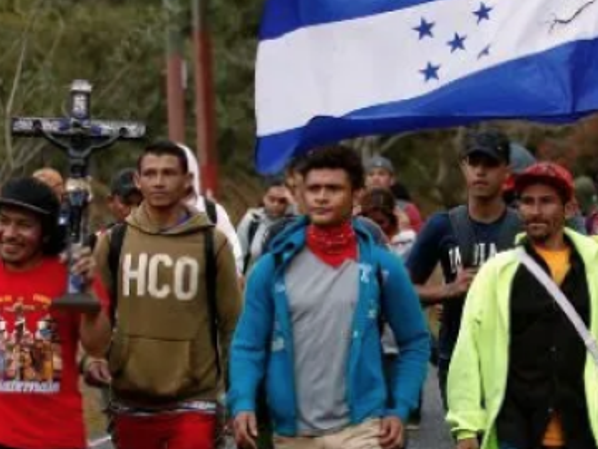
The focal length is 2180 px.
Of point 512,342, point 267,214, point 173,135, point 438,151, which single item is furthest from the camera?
point 438,151

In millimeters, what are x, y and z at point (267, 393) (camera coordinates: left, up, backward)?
(111, -595, -7691)

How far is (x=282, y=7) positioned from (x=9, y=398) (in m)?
3.65

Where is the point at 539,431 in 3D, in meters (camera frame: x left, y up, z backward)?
(-0.82, -0.71, -7.42)

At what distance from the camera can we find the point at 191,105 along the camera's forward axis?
121 ft

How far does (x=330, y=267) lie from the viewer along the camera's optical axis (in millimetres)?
7708

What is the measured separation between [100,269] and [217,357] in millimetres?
576

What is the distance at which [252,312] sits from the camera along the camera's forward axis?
7.66 m

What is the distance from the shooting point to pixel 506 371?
24.6ft

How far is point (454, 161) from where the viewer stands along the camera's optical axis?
4077 centimetres

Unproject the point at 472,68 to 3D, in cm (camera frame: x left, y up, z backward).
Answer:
(-80, 72, -1008)

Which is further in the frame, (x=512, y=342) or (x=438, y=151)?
(x=438, y=151)

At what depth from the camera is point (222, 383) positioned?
8.74 m

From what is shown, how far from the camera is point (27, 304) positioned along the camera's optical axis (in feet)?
25.1

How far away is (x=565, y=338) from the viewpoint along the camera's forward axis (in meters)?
7.52

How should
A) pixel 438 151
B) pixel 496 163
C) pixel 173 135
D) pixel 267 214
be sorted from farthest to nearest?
pixel 438 151 → pixel 173 135 → pixel 267 214 → pixel 496 163

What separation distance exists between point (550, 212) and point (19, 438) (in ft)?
6.57

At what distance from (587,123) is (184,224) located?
35.7 metres

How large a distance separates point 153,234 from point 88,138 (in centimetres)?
53

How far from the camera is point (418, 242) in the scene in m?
9.29

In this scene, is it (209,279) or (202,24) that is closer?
(209,279)

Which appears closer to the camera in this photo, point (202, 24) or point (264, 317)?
point (264, 317)

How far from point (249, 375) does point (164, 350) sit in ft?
2.93
